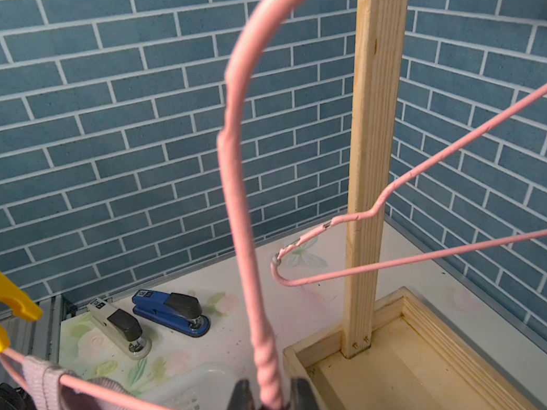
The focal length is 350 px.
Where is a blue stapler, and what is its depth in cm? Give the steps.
Position in the image: (170, 308)
Endpoints: (134, 294), (209, 323)
Size in the image = √((209 - 134)² + (323 - 294)²) = 80 px
Real size ≈ 14.9 cm
Distance = focal length · real size / size in the image = 350 · 14.9 / 80 = 65.2 cm
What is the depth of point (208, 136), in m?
0.70
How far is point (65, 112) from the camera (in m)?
0.58
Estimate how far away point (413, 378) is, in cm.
52.6
